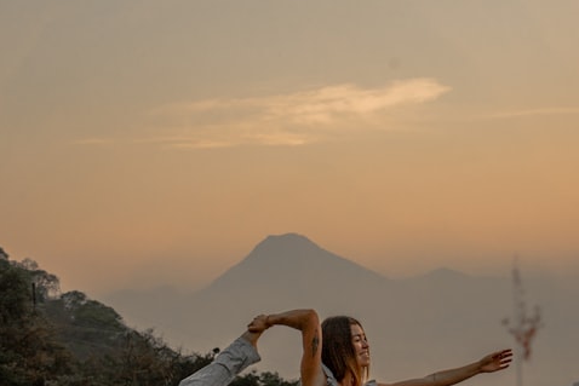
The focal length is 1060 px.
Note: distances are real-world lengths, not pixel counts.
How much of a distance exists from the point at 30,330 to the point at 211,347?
849cm

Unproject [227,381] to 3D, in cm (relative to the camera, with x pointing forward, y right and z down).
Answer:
(643, -38, 115)

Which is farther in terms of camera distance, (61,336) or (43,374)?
(61,336)

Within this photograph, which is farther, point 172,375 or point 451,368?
point 172,375

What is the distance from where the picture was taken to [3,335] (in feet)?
114

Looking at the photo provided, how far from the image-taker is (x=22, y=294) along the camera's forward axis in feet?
128

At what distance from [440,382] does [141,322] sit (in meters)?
32.3

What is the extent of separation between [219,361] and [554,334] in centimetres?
355

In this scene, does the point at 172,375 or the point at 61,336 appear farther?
the point at 61,336

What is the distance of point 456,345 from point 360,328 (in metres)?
1.52

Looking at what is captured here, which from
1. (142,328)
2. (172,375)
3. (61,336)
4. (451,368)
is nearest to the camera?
(451,368)

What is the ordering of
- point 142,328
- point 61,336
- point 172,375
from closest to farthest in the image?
1. point 172,375
2. point 142,328
3. point 61,336

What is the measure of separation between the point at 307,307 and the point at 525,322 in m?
3.74

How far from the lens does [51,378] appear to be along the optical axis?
33.6 m

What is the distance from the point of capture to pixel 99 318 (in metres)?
60.7

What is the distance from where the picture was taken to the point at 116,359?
36047 mm

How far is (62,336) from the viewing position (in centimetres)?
5464

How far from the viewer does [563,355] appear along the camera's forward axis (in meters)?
5.68

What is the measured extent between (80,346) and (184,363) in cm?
2222

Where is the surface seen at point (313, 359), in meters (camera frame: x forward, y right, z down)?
(6.38, 0.14, 1.01)

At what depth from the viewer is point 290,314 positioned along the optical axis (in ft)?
21.5

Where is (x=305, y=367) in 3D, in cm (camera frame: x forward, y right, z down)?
(641, 10, 106)

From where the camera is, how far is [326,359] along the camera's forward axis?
6.60 m
